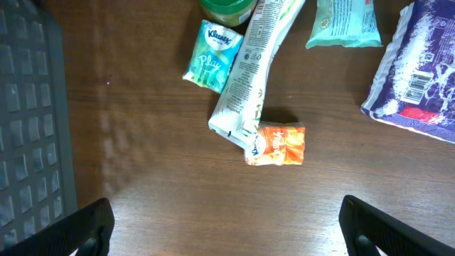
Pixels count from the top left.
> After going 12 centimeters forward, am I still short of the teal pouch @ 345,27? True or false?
true
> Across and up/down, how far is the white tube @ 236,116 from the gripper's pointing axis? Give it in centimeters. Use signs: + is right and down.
(1.0, 3.7)
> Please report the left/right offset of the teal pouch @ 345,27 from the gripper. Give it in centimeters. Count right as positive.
12.5
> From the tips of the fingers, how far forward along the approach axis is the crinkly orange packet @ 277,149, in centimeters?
18.2
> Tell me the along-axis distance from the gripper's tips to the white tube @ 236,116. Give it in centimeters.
18.5
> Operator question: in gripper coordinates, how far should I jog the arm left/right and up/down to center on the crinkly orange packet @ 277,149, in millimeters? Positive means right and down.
(63, 81)
